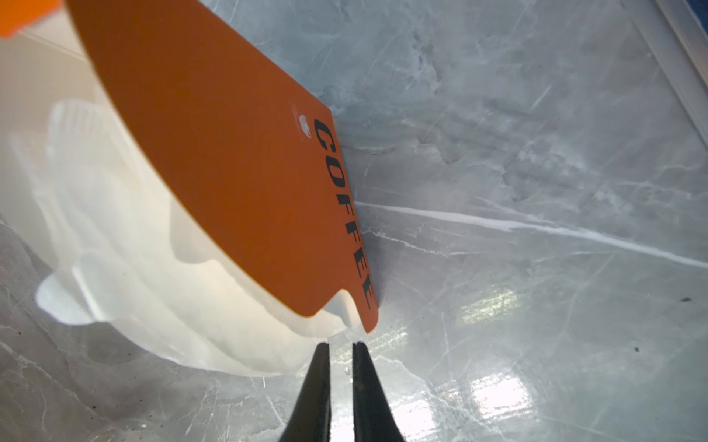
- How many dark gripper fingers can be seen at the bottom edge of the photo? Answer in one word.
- Two
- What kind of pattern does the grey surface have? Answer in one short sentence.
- It has a marble-like pattern with pale veins.
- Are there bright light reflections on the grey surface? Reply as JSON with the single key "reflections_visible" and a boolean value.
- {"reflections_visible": true}
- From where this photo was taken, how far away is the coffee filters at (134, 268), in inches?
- ~2.5 inches.
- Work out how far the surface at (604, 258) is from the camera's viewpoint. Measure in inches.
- ~5.0 inches.
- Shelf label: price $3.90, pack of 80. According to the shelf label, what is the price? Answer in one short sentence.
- The price is $3.90.
